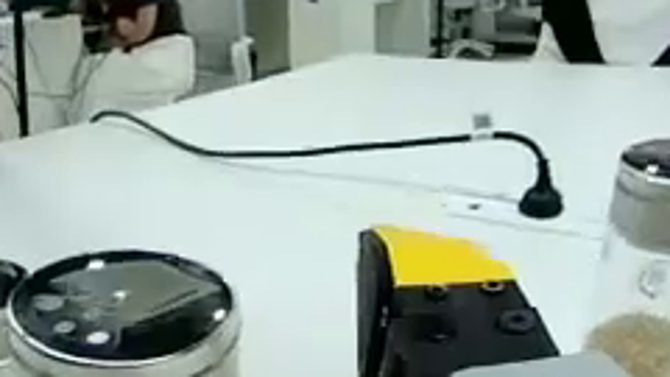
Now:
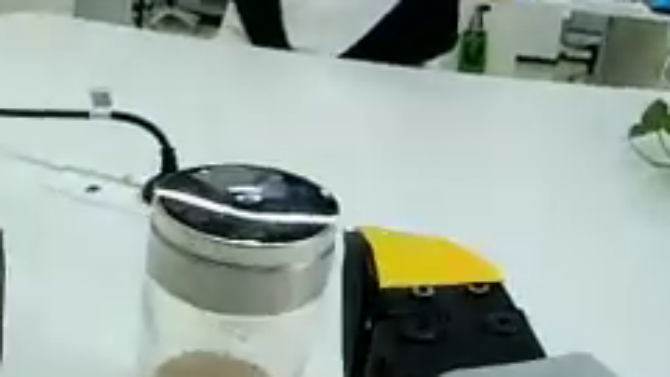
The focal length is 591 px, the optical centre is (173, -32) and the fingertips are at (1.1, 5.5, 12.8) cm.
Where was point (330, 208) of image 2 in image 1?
out of view
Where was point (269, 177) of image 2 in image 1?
out of view
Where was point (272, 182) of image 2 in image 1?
out of view
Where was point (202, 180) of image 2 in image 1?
[650, 153]
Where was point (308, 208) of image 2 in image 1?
out of view
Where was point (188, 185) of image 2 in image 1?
[643, 158]
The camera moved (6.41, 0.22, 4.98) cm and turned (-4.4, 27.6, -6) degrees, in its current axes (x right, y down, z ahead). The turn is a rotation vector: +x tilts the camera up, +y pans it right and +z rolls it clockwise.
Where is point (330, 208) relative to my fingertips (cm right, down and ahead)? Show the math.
In image 1: out of view, so can't triangulate
Depth ≈ 15.3 cm
Right of the camera ≈ 4.4 cm
Down from the camera ≈ 6.8 cm
From the fingertips = (right, down, depth) − fingertips = (4.4, 6.8, 15.3) − (1.1, 5.5, 12.8) = (3.3, 1.3, 2.5) cm
Between the fingers? no
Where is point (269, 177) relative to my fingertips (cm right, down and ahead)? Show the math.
In image 1: out of view, so can't triangulate
Depth ≈ 17.0 cm
Right of the camera ≈ 2.9 cm
Down from the camera ≈ 6.3 cm
From the fingertips = (right, down, depth) − fingertips = (2.9, 6.3, 17.0) − (1.1, 5.5, 12.8) = (1.8, 0.8, 4.2) cm
Between the fingers? no
